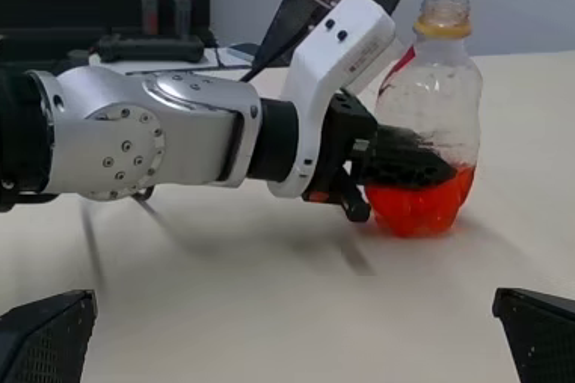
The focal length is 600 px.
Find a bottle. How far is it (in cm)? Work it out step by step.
Location: (430, 94)
Opposite edges: (376, 110), (479, 123)
Size in pixels = √((479 − 376)² + (123 − 110)²) = 104 px
True size ≈ 6.3 cm
Depth = focal length × true size / size in pixels = 600 × 6.3 / 104 = 36.3 cm
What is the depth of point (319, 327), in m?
0.328
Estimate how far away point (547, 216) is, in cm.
42.9
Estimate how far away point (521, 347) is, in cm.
9.6
